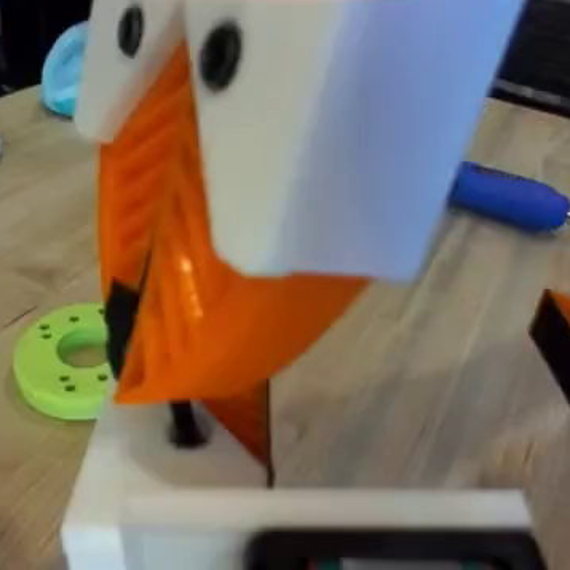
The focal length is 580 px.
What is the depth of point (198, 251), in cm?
11.7
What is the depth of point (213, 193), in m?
0.098
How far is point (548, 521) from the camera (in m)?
0.320
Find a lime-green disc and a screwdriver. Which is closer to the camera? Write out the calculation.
Lime-green disc: at (66, 391), depth: about 33.4 cm
Screwdriver: at (502, 195), depth: about 55.3 cm
Comparison: 33.4 < 55.3
Answer: lime-green disc
